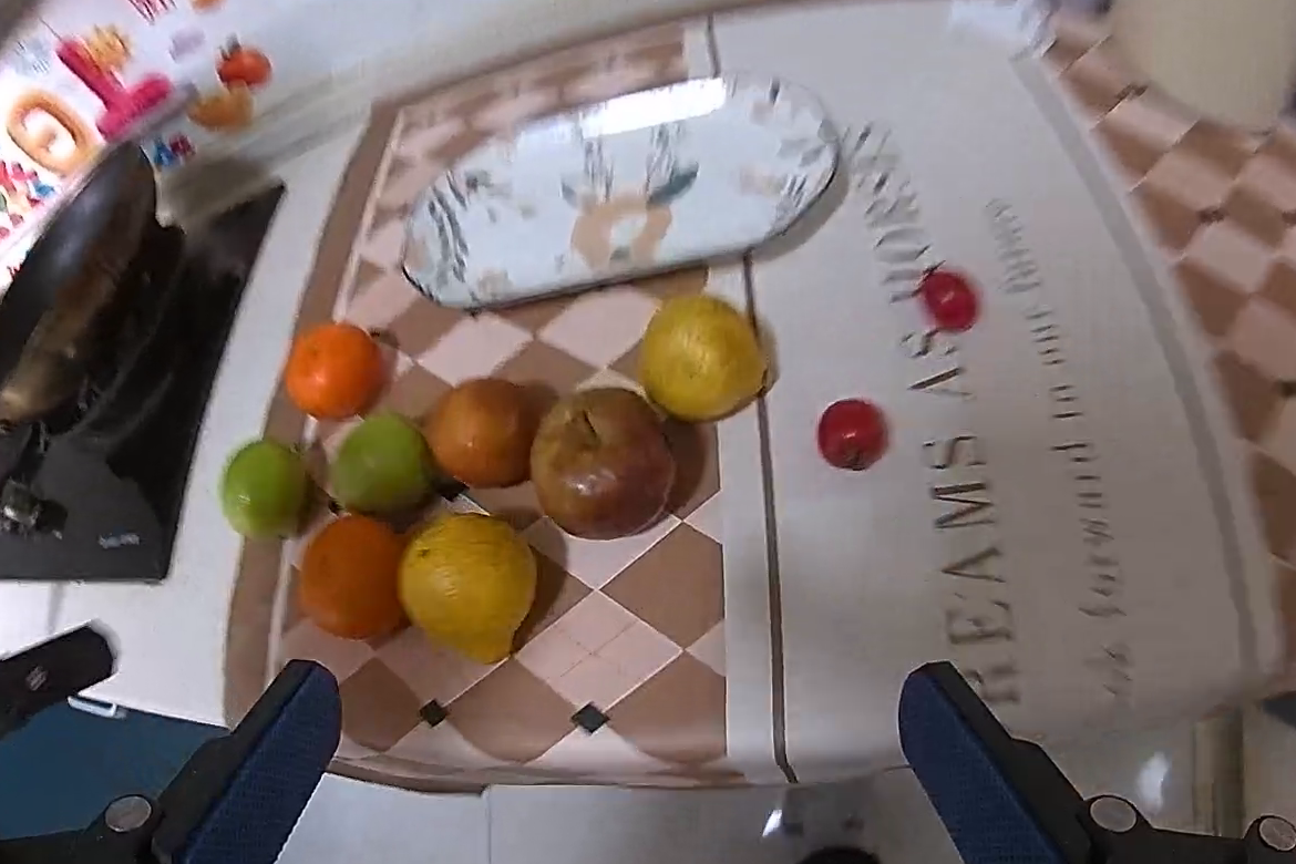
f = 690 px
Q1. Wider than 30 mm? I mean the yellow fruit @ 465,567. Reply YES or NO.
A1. YES

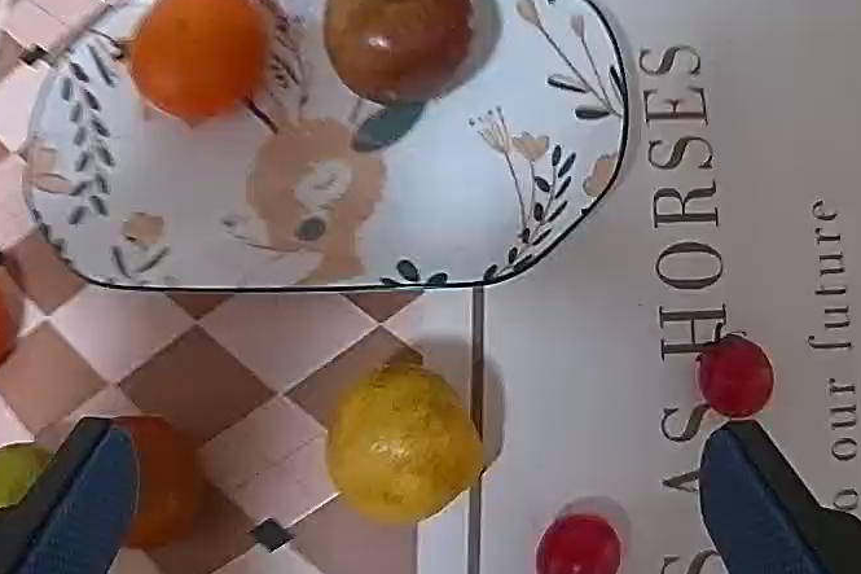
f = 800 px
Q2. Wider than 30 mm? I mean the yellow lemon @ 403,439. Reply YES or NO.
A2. YES

